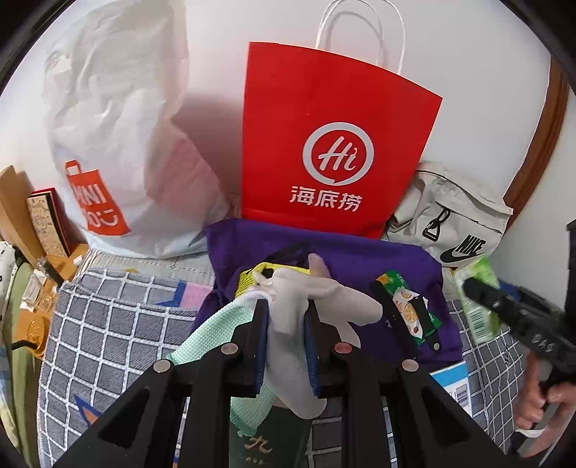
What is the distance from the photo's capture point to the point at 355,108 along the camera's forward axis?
0.191m

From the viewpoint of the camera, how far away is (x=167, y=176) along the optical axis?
0.187 m

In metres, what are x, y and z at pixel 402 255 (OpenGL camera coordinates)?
(0.197, -0.009, -0.333)

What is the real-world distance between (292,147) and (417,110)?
15.9cm

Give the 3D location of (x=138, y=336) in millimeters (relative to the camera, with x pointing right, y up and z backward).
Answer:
(-177, -105, -210)

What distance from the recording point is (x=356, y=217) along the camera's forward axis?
1.012 ft

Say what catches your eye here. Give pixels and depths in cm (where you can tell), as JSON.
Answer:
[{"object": "purple cloth bag", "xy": [360, 255], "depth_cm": 33.5}, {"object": "red paper bag", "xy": [331, 144], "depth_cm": 22.5}, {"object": "checked blanket", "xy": [108, 324], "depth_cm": 20.6}, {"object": "white glove", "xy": [298, 316], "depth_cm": 9.7}, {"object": "grey Nike bag", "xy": [454, 220], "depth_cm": 29.7}, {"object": "mint-green cloth", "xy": [212, 331]}]

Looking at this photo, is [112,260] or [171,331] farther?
[112,260]

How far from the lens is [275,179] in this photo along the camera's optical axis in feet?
0.874

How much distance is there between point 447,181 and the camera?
0.883 feet

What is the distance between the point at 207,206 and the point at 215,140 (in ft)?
0.431

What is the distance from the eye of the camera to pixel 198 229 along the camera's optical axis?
26.9 cm

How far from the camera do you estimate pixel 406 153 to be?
227mm

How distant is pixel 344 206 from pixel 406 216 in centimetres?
12.9

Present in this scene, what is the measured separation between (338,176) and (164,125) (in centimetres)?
20.4

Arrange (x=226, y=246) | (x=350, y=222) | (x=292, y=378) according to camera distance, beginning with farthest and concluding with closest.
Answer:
(x=350, y=222), (x=226, y=246), (x=292, y=378)

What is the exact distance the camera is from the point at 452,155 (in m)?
0.335

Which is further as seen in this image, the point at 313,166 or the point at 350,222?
the point at 350,222
